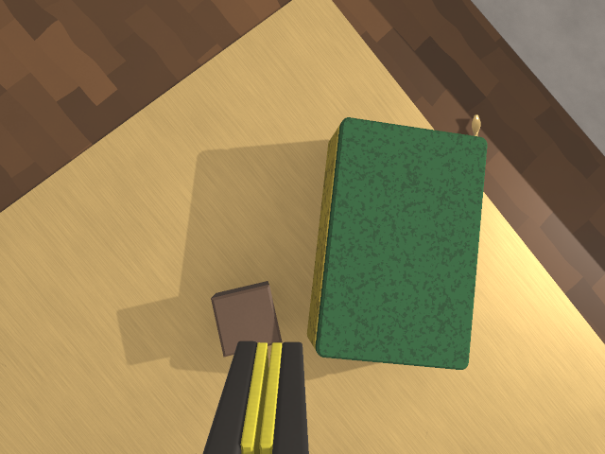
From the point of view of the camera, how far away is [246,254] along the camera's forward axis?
0.696ft

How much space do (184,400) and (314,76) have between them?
0.173 meters

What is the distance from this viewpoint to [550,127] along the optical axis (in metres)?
0.235

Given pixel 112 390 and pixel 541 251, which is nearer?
pixel 112 390

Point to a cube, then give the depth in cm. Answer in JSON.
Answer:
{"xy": [246, 316], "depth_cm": 18.5}

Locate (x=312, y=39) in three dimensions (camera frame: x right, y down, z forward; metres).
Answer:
(0.005, -0.097, 0.222)

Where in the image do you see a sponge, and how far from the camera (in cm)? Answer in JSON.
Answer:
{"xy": [398, 245], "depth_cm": 18.3}

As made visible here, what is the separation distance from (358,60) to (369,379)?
0.539 ft

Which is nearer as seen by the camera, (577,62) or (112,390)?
(112,390)

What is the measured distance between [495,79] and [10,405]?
29.1 cm

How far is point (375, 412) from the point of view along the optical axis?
215 millimetres

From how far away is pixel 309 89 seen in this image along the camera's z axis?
0.723 ft

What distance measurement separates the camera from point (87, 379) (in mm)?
201

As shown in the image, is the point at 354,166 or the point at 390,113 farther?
the point at 390,113

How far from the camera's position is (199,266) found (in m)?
0.209

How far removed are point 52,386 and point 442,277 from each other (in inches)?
7.28

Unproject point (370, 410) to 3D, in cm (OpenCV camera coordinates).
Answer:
(3.4, 9.2, 21.4)

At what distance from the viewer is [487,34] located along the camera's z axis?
23.4 cm

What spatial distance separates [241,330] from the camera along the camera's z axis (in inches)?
7.26
